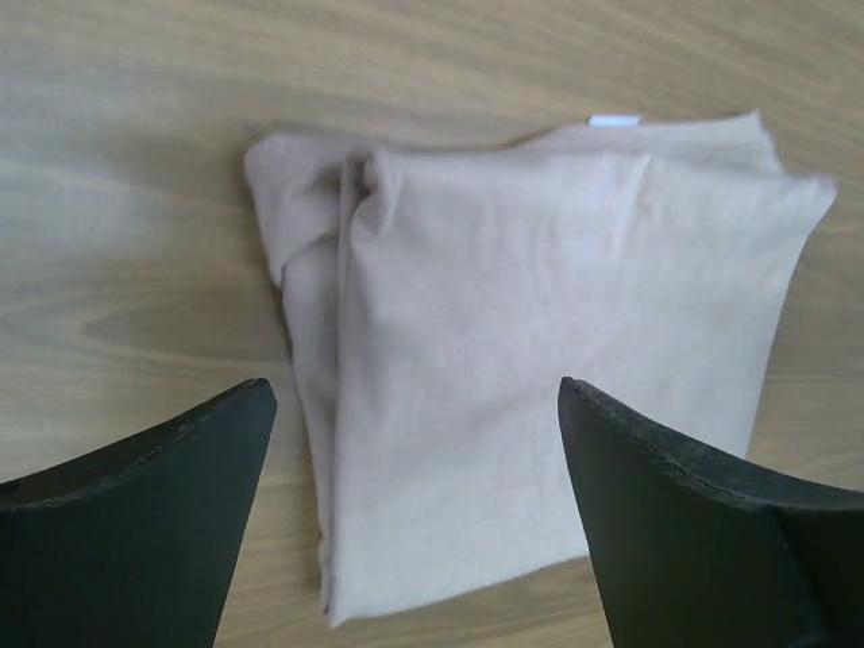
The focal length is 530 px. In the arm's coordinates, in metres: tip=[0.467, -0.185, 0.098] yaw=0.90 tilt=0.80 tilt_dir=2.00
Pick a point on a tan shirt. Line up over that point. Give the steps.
Tan shirt: pixel (540, 339)
Spot straight below the gripper: (360, 350)
Gap right in the image ~ 0.085 m
Gap up in the image ~ -0.004 m
Image right, in the arm's axes = (cos(yaw), sin(yaw)) = (cos(0.90), sin(0.90)) = (0.622, 0.783)
Image up, in the arm's axes = (-sin(yaw), cos(yaw)) = (-0.783, 0.622)
Move = gap right * image right + gap up * image up = 0.085 * (0.622, 0.783) + (-0.004) * (-0.783, 0.622) = (0.056, 0.064) m
Target = tip + move = (0.467, -0.185) + (0.056, 0.064) = (0.523, -0.121) m
Length of the move = sqrt(0.056**2 + 0.064**2) = 0.085 m
Already lined up (within 0.02 m)? 0.085 >= 0.02, so no
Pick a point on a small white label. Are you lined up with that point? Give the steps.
Small white label: pixel (614, 122)
Spot straight below the gripper: (360, 350)
Gap right in the image ~ 0.132 m
Gap up in the image ~ 0.093 m
Image right, in the arm's axes = (cos(yaw), sin(yaw)) = (cos(0.90), sin(0.90)) = (0.622, 0.783)
Image up, in the arm's axes = (-sin(yaw), cos(yaw)) = (-0.783, 0.622)
Move = gap right * image right + gap up * image up = 0.132 * (0.622, 0.783) + 0.093 * (-0.783, 0.622) = (0.009, 0.161) m
Target = tip + move = (0.467, -0.185) + (0.009, 0.161) = (0.476, -0.024) m
Length of the move = sqrt(0.009**2 + 0.161**2) = 0.161 m
Lined up (within 0.02 m)? 0.161 >= 0.02, so no
